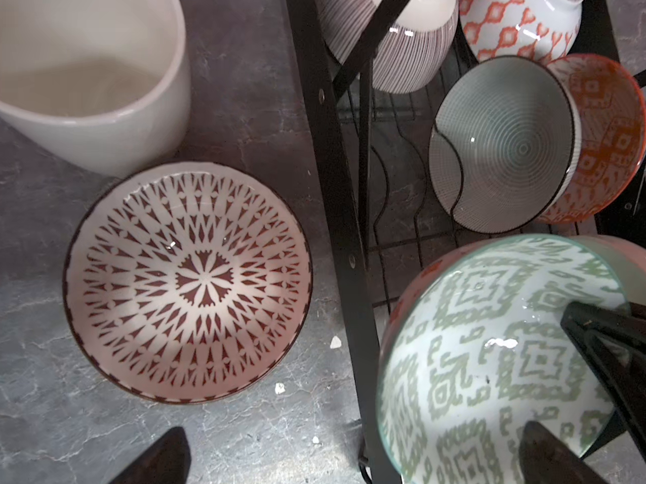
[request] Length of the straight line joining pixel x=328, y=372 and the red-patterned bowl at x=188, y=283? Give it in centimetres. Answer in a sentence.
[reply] Going straight from pixel x=328, y=372 to the red-patterned bowl at x=188, y=283 covers 11.2 centimetres.
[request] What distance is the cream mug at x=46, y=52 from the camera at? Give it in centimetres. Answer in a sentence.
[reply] The estimated depth of the cream mug at x=46, y=52 from the camera is 18.5 centimetres.
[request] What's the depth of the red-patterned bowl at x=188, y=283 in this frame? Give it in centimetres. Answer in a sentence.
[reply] The red-patterned bowl at x=188, y=283 is at a depth of 21.8 centimetres.
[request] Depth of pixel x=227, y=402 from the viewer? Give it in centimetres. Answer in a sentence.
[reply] Pixel x=227, y=402 sits 22.8 centimetres from the camera.
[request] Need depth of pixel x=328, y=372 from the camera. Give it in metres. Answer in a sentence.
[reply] Pixel x=328, y=372 lies at roughly 0.249 metres from the camera.
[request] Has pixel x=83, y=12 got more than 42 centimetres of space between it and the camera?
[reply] No
